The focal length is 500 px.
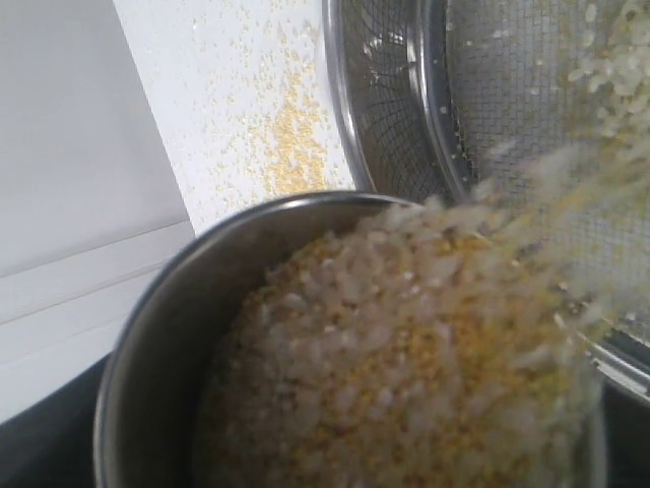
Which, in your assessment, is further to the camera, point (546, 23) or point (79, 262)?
point (79, 262)

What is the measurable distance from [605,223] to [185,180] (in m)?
0.387

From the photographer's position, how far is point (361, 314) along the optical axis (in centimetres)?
8.6

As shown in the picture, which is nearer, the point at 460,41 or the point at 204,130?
the point at 460,41

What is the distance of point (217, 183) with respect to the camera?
1.367 feet

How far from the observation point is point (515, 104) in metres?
0.172

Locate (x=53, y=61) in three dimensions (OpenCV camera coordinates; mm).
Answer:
(-455, -269, 850)

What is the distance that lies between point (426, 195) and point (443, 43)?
5.6 centimetres

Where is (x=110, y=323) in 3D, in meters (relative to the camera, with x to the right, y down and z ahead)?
(-0.360, 0.172, 0.849)

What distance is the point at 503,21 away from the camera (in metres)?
0.163

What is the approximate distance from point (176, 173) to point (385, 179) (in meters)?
0.349

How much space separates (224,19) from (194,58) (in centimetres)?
6.3

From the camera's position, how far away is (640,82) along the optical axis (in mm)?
139

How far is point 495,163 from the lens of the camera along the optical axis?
0.613 feet

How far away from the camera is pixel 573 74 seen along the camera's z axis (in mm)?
153

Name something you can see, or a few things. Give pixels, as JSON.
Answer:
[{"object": "steel cup", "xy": [153, 346]}]

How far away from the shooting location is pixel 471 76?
0.182 meters

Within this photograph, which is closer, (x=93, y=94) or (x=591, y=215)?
(x=591, y=215)
